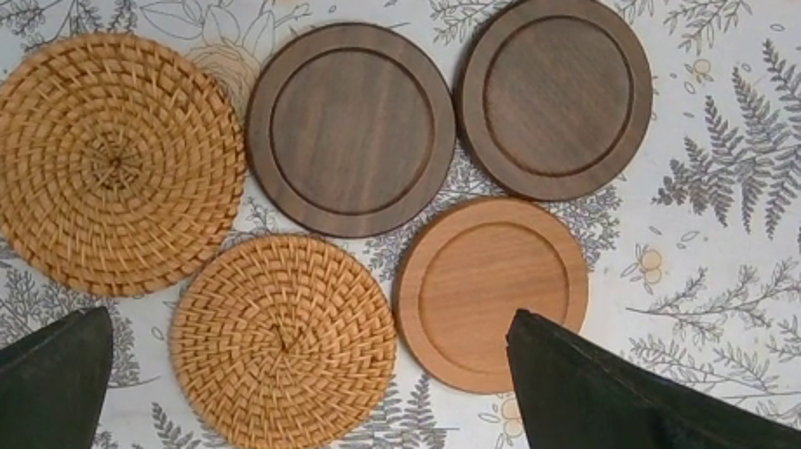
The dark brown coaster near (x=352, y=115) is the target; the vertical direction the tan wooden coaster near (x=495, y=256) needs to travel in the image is up.
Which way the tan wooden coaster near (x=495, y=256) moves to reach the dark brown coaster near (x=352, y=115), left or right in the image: left.
